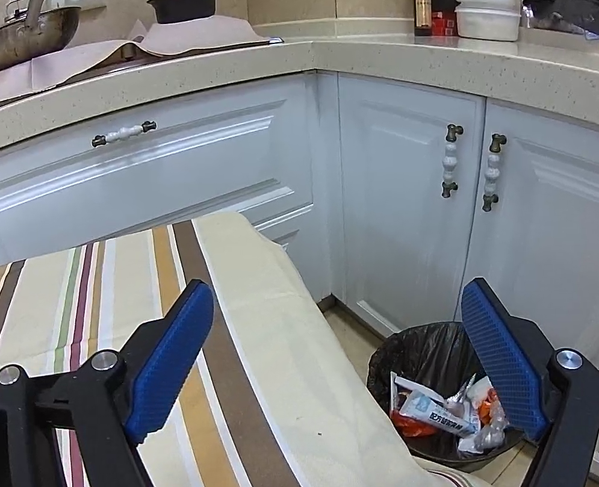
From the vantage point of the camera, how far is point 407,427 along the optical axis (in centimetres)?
50.0

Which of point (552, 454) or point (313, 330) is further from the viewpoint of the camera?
point (313, 330)

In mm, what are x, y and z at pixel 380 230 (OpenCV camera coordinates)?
(171, -27, 772)

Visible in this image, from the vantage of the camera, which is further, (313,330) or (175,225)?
(175,225)

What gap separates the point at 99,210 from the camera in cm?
60.9

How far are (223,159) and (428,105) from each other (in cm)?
40.3

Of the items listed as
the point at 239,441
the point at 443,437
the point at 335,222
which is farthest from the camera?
the point at 335,222

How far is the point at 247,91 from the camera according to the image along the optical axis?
66.8cm

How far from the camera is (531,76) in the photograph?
347 millimetres

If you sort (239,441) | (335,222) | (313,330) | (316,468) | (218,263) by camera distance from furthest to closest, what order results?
(335,222), (218,263), (313,330), (239,441), (316,468)

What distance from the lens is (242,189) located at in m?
0.770

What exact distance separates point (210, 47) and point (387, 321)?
28.98 inches

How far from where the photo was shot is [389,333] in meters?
0.896

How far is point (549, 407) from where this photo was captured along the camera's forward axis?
0.061 meters

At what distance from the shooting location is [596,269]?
0.391 m

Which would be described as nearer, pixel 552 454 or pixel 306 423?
pixel 552 454

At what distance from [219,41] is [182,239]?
0.452m

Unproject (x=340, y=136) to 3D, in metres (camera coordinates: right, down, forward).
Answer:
(0.086, -0.226, 0.763)

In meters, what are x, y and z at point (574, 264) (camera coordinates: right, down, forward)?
(0.383, 0.045, 0.420)

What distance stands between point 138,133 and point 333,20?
1.746ft

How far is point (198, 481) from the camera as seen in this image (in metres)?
0.216

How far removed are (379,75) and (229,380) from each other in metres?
0.519

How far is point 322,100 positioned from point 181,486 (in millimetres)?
740
